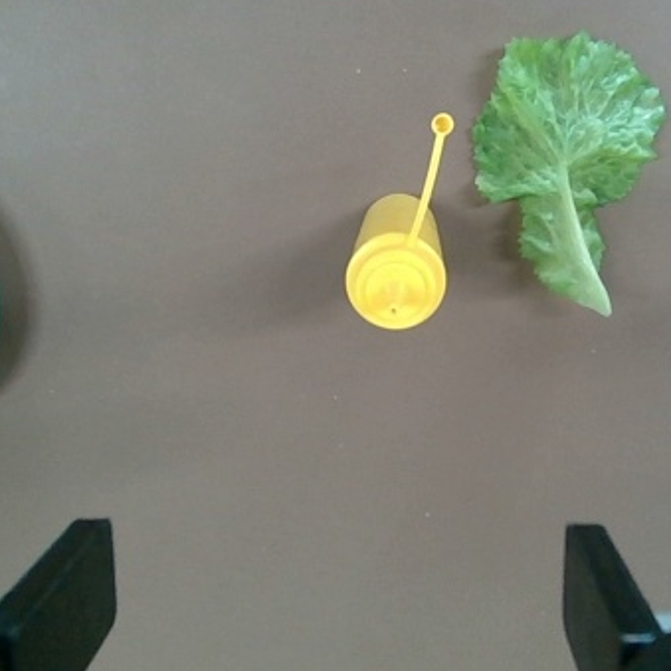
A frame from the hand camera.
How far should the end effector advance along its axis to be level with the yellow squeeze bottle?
19.3 cm
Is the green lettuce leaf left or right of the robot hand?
right
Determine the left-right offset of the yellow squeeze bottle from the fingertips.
right: 1.4 cm
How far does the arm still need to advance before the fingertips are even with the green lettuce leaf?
31.6 cm
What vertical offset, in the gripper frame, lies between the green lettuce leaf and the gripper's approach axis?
up: 10.9 cm
